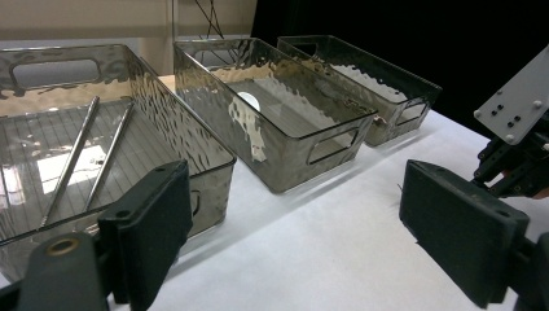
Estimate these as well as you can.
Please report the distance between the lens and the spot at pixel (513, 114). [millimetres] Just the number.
255
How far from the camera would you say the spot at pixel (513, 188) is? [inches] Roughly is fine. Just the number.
11
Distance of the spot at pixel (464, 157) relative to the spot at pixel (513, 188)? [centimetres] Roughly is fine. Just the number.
18
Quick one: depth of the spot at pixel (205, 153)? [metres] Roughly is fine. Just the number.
0.27
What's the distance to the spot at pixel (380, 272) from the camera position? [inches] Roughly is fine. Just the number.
10
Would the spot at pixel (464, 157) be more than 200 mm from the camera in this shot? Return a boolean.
true
